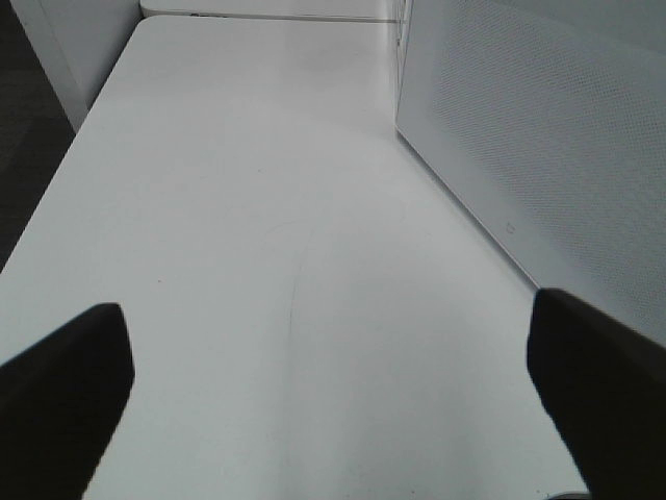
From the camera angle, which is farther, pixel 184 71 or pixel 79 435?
pixel 184 71

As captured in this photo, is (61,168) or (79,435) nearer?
(79,435)

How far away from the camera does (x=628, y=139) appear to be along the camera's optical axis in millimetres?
295

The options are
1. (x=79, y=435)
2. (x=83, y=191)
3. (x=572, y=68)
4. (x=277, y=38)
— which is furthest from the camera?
(x=277, y=38)

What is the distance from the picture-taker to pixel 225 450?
1.145 feet

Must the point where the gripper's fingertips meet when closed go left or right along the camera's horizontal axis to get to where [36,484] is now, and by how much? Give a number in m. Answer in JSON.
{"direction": "left", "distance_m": 0.048}

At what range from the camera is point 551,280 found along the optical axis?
1.317ft

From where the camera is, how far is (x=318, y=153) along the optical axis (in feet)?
1.76

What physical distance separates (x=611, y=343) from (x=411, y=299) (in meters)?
0.34

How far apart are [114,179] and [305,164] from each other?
0.618ft

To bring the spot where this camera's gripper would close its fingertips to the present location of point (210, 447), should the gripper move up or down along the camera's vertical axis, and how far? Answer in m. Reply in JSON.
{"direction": "down", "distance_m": 0.117}

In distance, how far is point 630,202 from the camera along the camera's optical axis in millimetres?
308

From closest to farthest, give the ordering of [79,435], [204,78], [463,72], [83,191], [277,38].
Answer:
[79,435] → [463,72] → [83,191] → [204,78] → [277,38]

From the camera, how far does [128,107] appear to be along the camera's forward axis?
1.908ft

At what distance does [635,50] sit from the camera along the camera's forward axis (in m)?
0.27

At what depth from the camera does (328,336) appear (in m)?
0.40

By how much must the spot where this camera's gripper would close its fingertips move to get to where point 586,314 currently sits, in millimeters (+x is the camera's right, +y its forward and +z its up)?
(52, -16, 14)

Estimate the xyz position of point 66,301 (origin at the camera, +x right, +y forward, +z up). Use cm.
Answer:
(-21.5, 42.1, -6.0)

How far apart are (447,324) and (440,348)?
0.02 m

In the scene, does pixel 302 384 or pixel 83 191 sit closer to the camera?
pixel 302 384

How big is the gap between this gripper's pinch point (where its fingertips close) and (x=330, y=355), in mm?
281

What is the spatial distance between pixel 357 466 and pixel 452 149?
0.894 feet

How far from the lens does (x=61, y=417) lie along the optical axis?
3.68 inches

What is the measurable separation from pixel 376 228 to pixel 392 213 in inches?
1.02

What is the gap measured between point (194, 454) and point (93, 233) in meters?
0.23

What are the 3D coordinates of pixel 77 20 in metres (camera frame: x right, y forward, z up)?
(-0.270, 0.552, 0.220)

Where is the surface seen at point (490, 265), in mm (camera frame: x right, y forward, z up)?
(139, 450, -33)
